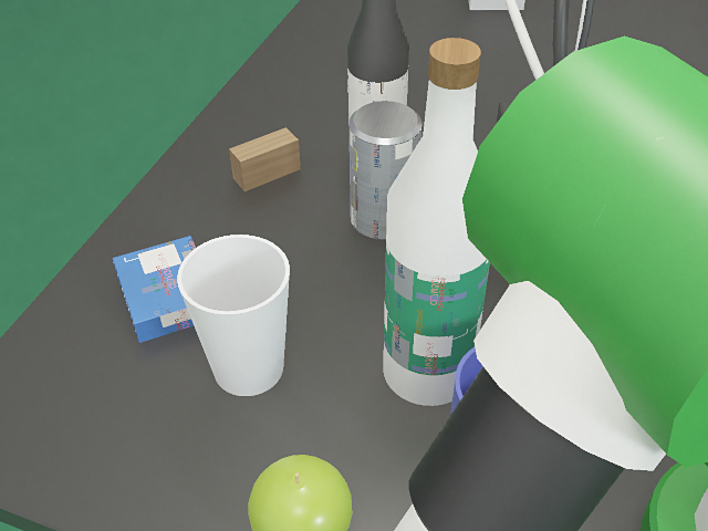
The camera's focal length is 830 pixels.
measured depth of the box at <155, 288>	73.7 centimeters
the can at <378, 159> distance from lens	74.2 centimeters
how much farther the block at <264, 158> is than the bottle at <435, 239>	31.1 centimeters
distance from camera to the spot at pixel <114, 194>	205.6 centimeters
